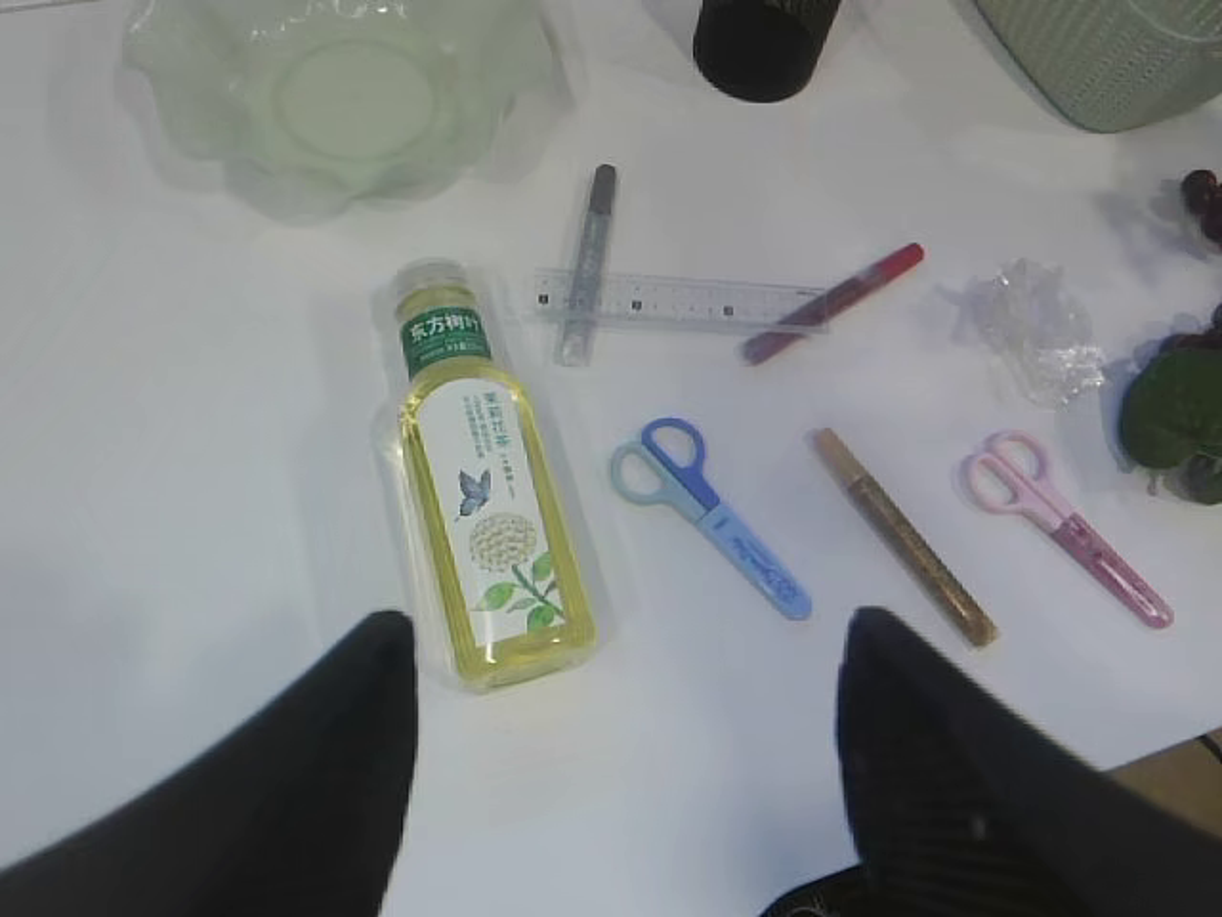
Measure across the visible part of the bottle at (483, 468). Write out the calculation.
Physical span ≈ 5.7 cm
Edge pixels: (414, 487), (543, 452)
Span in pixels = √((543 − 414)² + (487 − 452)²) = 134 px
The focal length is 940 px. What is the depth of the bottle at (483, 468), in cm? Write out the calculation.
Distance = focal length × physical span ÷ span in pixels = 940 × 5.7 ÷ 134 = 40.0 cm
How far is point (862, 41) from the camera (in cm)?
61.9
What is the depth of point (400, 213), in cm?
52.3
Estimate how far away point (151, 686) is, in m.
0.410
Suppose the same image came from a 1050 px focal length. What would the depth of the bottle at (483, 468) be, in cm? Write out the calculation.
Distance = focal length × physical span ÷ span in pixels = 1050 × 5.7 ÷ 134 = 44.7 cm
